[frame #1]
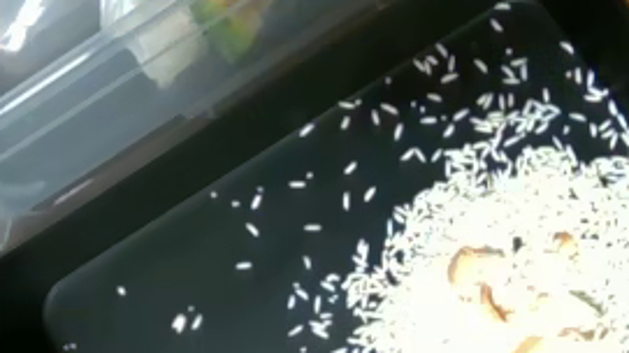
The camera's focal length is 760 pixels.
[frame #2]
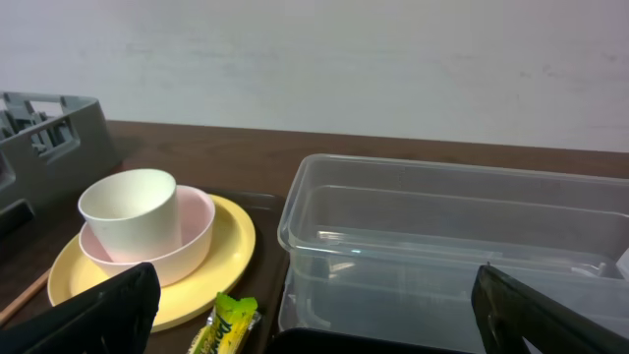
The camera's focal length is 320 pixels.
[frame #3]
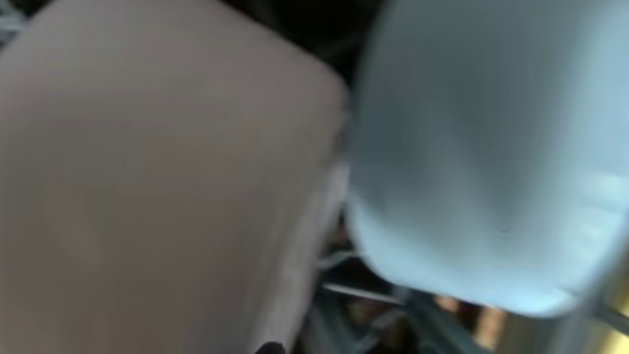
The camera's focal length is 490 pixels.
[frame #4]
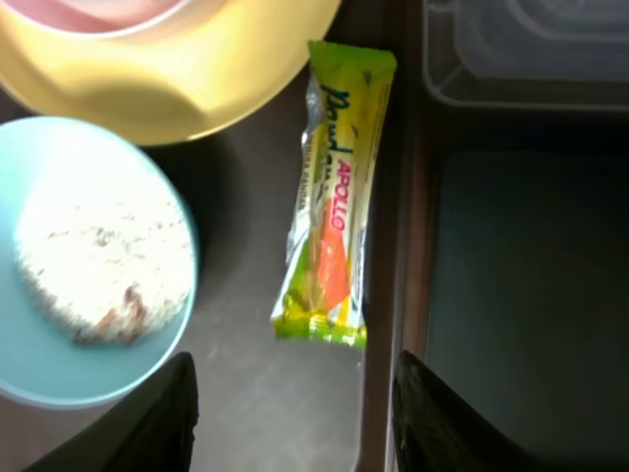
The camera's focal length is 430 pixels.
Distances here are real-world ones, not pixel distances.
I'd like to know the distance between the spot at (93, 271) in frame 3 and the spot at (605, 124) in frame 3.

12.6 cm.

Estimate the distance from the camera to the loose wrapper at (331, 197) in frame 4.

18.3 cm.

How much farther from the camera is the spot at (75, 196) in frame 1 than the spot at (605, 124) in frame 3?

20.1 cm.

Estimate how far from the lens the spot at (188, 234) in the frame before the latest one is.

9.4 cm.

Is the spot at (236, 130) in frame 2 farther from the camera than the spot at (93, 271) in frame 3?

Yes.

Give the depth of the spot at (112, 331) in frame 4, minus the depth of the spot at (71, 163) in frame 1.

-10.2 cm.

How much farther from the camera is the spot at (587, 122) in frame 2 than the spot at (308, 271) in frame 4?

35.9 cm.

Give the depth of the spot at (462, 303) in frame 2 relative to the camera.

21.3 cm.

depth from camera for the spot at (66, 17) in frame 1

34.5 cm.

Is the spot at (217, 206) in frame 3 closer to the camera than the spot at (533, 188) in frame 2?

Yes.

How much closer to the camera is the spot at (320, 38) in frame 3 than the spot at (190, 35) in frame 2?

36.3 cm.

